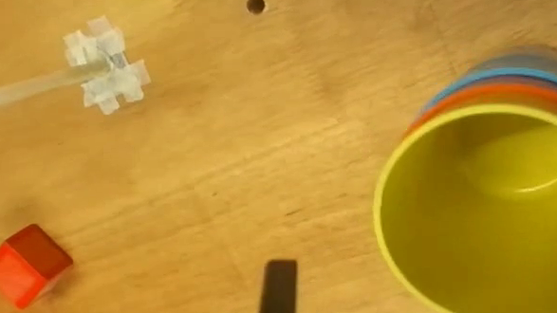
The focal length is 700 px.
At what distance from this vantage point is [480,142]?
0.998ft

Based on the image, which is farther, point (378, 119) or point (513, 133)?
point (378, 119)

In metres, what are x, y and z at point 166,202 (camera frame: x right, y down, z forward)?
(-0.066, 0.028, 0.414)

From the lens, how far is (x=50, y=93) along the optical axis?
0.420 metres

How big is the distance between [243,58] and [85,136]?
11.7cm

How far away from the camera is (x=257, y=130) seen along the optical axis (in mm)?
376

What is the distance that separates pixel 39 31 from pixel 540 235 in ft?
0.964

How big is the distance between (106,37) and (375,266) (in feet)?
0.633

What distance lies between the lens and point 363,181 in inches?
14.26

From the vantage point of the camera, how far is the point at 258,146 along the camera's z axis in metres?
0.379

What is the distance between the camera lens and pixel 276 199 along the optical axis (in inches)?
15.16

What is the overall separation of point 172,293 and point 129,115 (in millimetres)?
115

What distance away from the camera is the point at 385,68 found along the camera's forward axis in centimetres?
33.9

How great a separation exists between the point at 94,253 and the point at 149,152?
0.291 feet

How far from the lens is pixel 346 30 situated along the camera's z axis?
0.341 meters

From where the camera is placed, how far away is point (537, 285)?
237 mm

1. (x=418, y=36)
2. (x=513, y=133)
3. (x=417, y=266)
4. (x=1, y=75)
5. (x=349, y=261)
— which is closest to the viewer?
(x=417, y=266)

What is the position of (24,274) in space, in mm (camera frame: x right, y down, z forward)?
(-159, 74, 436)

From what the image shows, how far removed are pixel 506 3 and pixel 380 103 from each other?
7.4 cm

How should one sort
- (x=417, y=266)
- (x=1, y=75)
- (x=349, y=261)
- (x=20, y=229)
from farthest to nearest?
(x=20, y=229)
(x=1, y=75)
(x=349, y=261)
(x=417, y=266)

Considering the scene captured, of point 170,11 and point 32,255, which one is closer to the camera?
point 170,11

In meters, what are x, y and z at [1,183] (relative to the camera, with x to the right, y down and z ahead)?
(-0.179, 0.018, 0.458)

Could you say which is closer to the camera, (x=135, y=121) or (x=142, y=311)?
(x=135, y=121)
